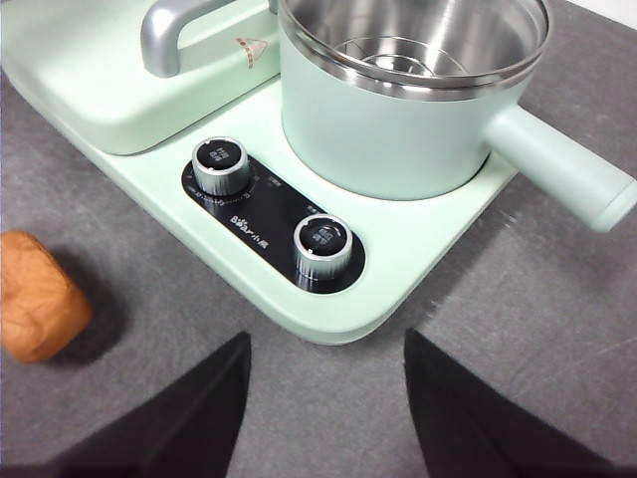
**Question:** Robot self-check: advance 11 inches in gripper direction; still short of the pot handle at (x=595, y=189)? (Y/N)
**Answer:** N.

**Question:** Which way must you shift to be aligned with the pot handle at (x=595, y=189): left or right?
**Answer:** right

